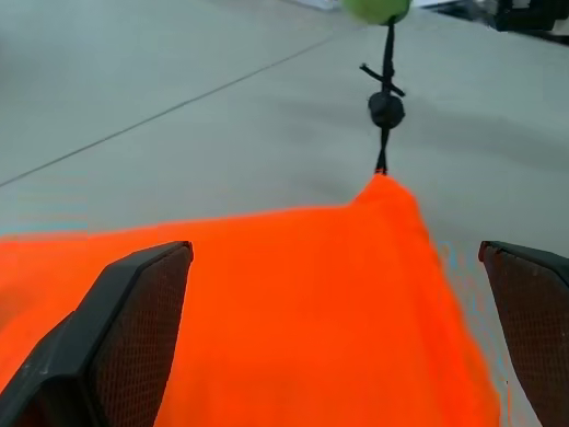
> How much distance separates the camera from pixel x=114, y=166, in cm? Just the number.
28.0
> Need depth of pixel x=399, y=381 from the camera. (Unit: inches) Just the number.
6.5
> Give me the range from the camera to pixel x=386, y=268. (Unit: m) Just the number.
0.215
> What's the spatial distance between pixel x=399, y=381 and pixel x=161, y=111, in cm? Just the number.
27.2
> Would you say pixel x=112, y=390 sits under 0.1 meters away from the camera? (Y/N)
Y
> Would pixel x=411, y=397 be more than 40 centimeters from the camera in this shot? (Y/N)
N
